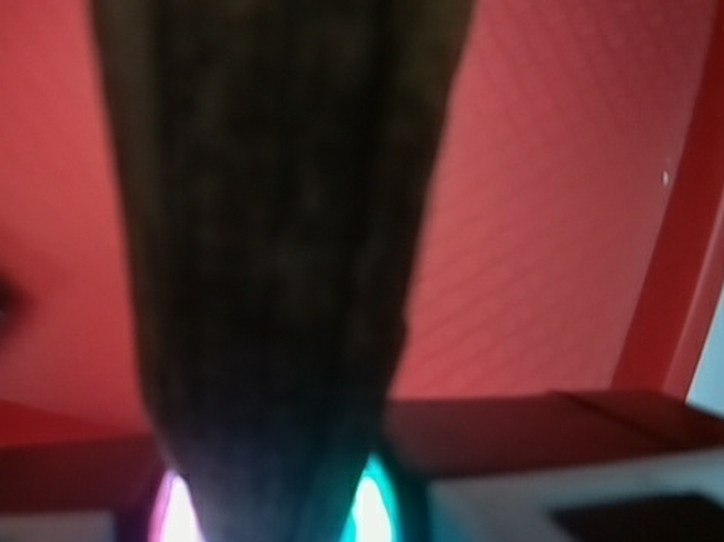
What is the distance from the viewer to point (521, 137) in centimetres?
17.3

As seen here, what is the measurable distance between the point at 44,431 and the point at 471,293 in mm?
140

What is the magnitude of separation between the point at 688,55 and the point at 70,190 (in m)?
0.197

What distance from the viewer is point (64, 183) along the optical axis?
147 millimetres

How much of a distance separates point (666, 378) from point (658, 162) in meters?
0.069

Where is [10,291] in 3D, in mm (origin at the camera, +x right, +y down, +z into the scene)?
(-104, 7, 149)

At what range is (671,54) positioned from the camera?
0.180 metres

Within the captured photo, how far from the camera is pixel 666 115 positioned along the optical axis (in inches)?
7.23

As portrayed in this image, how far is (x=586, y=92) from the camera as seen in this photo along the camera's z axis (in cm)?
17.5

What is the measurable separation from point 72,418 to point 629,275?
18.6 cm

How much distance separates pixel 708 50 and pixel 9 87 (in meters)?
0.218

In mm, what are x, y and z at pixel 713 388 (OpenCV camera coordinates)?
(126, 42, 209)

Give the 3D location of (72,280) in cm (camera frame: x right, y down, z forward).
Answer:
(-8.5, 0.3, 15.2)

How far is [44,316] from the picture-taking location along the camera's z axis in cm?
15.2

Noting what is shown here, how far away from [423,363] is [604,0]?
12.5 centimetres

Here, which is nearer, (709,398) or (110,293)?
(110,293)

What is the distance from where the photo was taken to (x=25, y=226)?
0.146 m

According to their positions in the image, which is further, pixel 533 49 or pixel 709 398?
pixel 709 398

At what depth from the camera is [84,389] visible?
0.523 ft

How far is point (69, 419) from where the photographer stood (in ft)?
0.525
